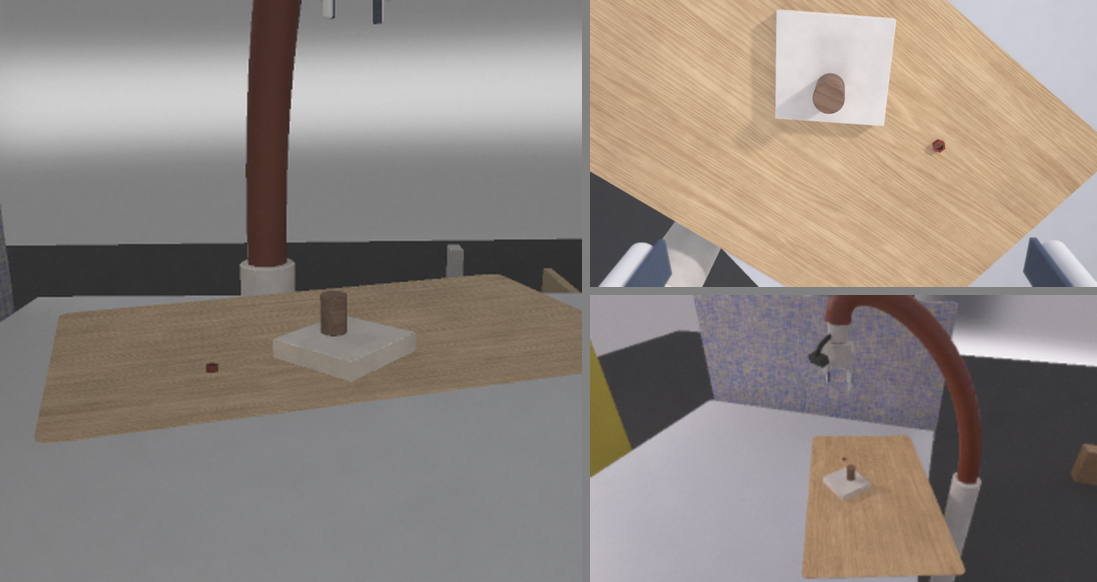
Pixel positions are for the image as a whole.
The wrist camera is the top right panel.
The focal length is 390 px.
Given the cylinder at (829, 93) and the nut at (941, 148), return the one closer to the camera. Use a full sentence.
Between the cylinder at (829, 93) and the nut at (941, 148), the one closer to the camera is the cylinder.

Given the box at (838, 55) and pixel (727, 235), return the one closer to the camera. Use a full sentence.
Between the box at (838, 55) and pixel (727, 235), the one closer to the camera is the box at (838, 55).

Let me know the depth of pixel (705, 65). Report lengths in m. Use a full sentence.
The range from the camera to pixel (705, 65) is 0.426 m.

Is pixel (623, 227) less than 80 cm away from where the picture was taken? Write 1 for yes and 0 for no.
0

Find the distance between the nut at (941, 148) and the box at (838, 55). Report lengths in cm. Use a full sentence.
The box at (838, 55) lies at a distance from the nut at (941, 148) of about 16.3 cm.

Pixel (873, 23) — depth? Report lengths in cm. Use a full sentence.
From where the picture was taken, pixel (873, 23) is about 38.5 cm away.

